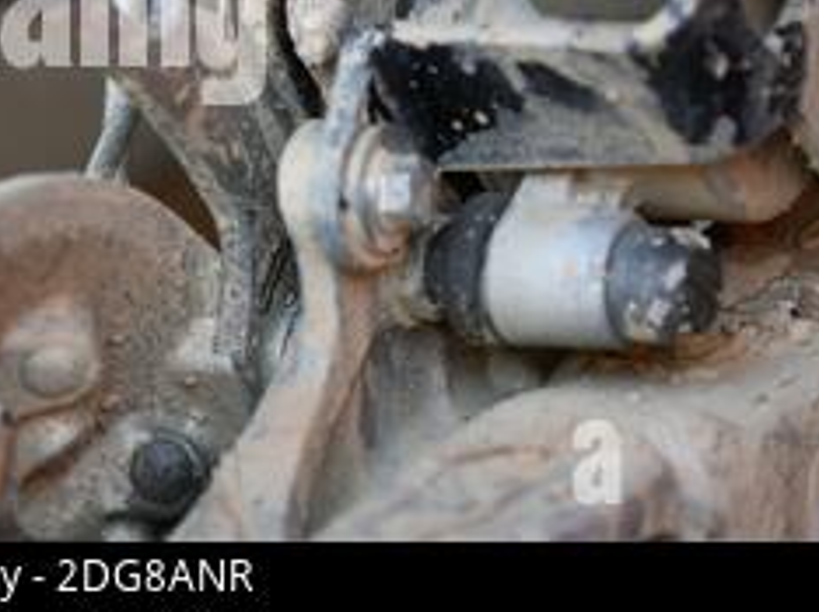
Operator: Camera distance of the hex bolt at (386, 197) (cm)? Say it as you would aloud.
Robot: forty-nine centimetres
